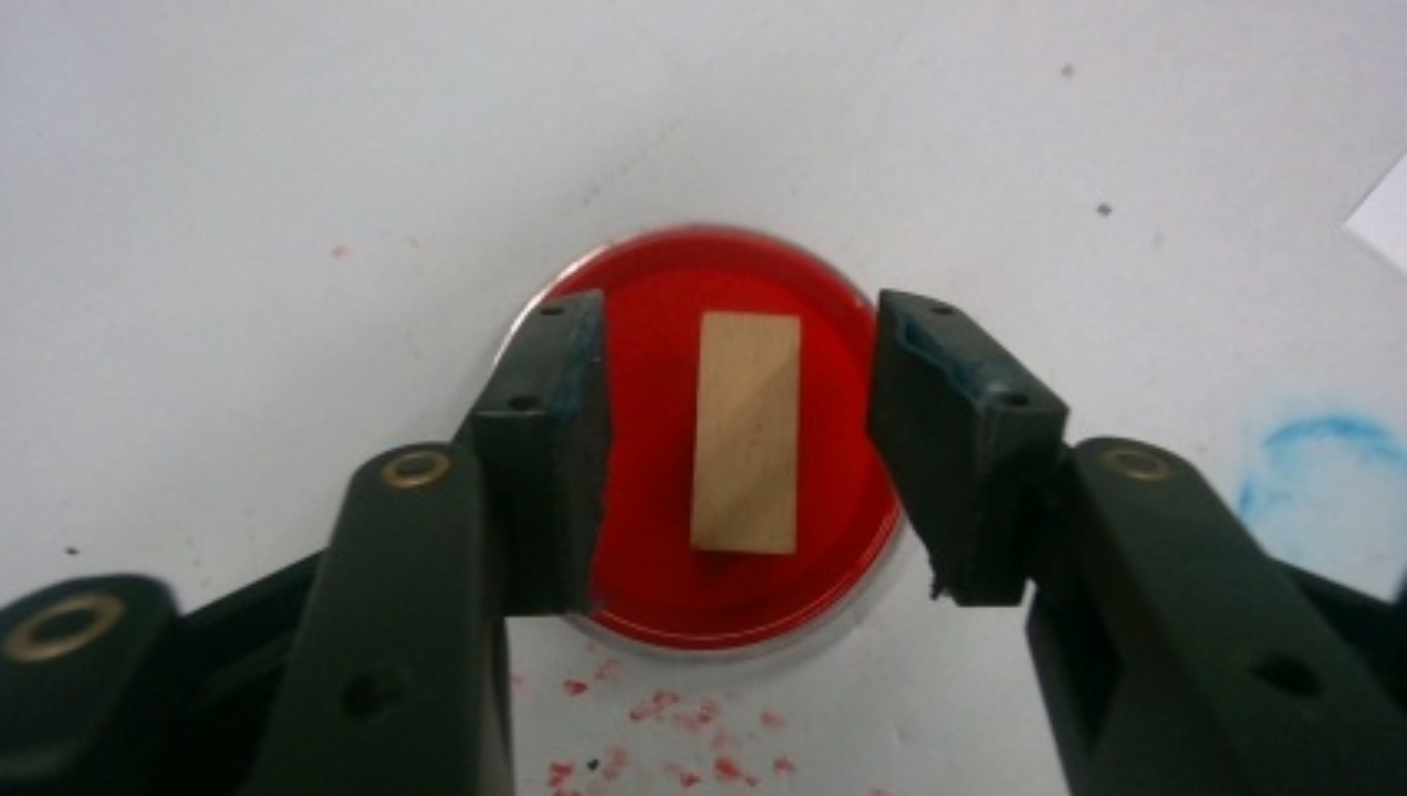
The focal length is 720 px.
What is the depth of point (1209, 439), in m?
0.14
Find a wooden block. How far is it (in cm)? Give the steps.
Pixel: (748, 343)
Endpoints: (742, 552), (749, 316)
Size in pixels = √((749 - 742)² + (552 - 316)²) = 236 px
True size ≈ 3.5 cm
Depth = focal length · true size / size in pixels = 720 · 3.5 / 236 = 10.7 cm
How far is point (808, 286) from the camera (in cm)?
13.6
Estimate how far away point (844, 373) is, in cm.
13.4
